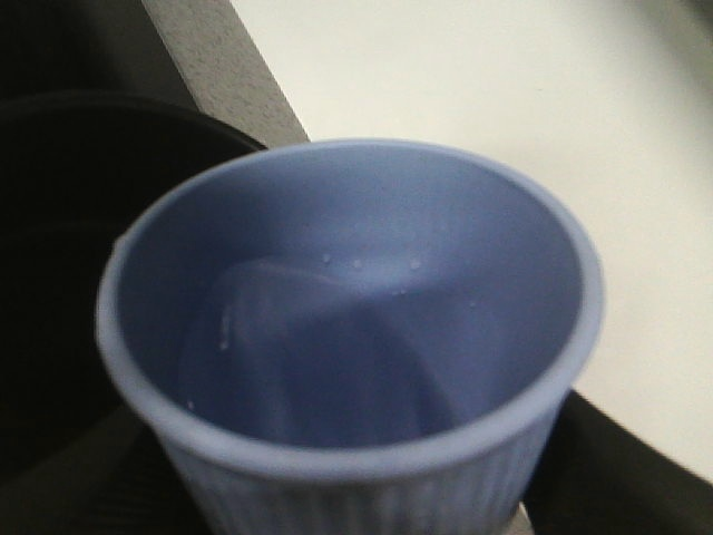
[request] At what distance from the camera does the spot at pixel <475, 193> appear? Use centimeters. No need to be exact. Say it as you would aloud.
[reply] eleven centimetres
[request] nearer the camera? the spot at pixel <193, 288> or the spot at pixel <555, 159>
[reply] the spot at pixel <193, 288>
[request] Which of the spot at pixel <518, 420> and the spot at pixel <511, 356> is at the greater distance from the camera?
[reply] the spot at pixel <511, 356>
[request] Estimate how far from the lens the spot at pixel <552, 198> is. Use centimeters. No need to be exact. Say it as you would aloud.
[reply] ten centimetres
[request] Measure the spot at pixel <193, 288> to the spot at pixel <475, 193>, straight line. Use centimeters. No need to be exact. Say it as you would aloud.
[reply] six centimetres
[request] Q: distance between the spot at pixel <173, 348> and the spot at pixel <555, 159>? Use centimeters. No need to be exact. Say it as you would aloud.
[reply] thirty-two centimetres
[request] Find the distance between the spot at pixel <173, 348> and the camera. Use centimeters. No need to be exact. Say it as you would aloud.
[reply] eleven centimetres
